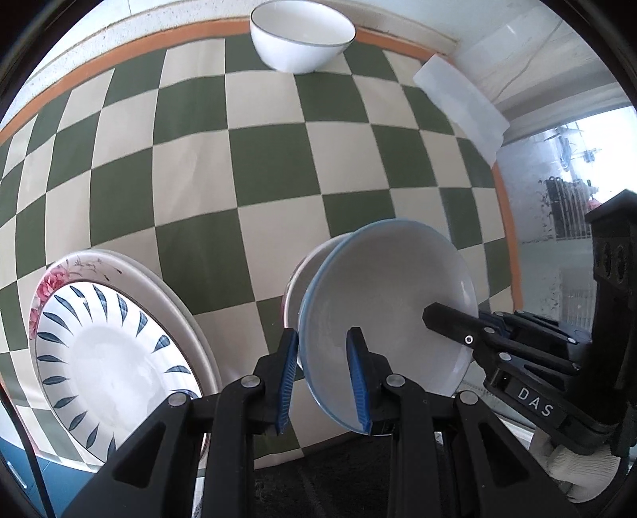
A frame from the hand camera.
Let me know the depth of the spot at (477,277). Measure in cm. About 28.1 cm from the camera.
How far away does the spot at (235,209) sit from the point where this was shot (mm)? That's 193 mm.
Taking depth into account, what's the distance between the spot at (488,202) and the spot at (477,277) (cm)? Straight line: 12.1 cm.
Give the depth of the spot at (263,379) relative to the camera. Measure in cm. I'd say 8.1 cm.
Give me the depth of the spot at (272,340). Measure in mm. The depth is 201 mm.
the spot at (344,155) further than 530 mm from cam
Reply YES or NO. NO
